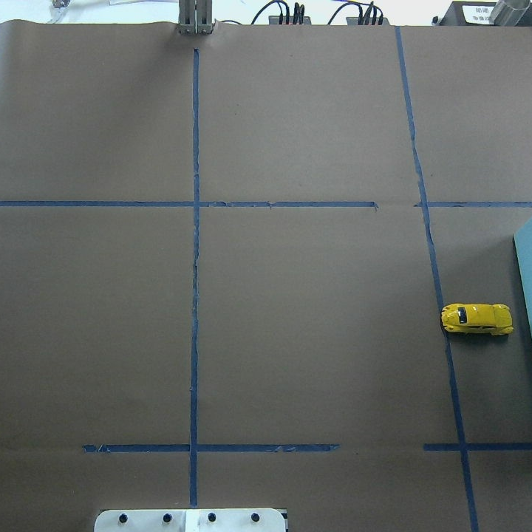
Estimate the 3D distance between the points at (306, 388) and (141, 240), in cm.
35.9
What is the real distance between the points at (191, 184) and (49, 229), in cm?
25.8
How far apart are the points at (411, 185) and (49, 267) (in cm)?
64.4
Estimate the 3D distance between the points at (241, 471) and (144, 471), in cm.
14.1
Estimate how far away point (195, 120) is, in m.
0.96
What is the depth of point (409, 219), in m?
0.89
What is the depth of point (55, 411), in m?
0.77
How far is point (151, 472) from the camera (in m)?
0.74
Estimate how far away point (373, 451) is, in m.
0.76
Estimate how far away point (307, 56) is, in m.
1.02
